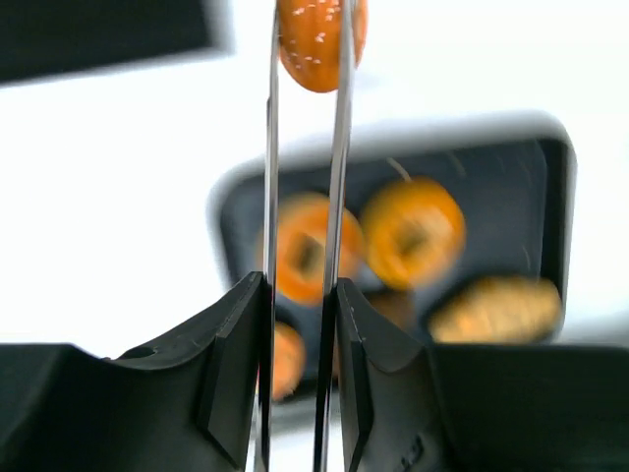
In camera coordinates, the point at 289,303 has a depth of 0.383m.
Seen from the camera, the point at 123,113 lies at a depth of 0.311m.
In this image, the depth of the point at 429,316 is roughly 0.414m.
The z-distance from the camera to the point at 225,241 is 0.354m.
